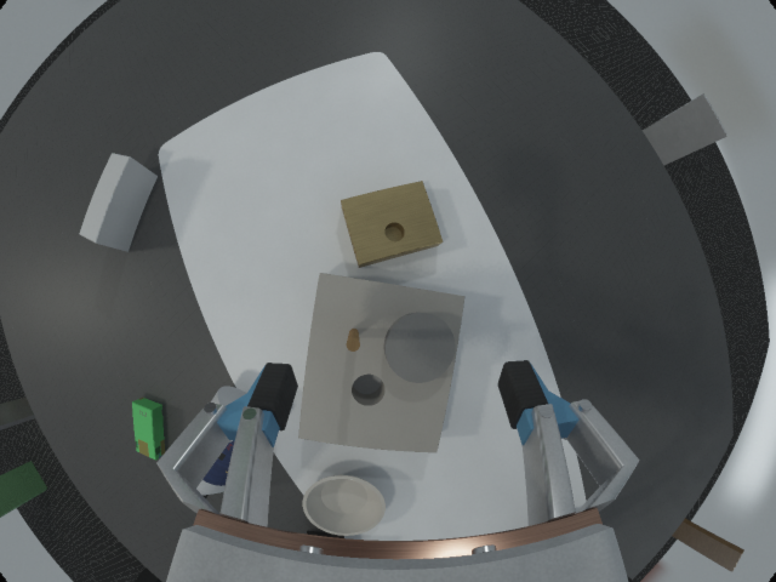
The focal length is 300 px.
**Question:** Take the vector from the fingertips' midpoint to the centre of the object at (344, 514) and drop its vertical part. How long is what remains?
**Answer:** 14.7 cm

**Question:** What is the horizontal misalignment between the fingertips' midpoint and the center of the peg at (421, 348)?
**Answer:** 2.8 cm

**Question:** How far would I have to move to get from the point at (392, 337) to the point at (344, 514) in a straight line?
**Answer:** 17.9 cm

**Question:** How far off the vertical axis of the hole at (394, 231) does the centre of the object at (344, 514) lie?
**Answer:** 22.9 cm

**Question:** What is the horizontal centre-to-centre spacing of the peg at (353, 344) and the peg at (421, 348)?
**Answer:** 4.5 cm

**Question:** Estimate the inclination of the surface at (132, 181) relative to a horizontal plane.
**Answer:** 90 degrees

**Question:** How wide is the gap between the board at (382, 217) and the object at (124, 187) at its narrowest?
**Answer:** 19.2 cm

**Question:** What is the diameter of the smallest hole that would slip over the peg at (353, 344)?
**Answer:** 0.7 cm

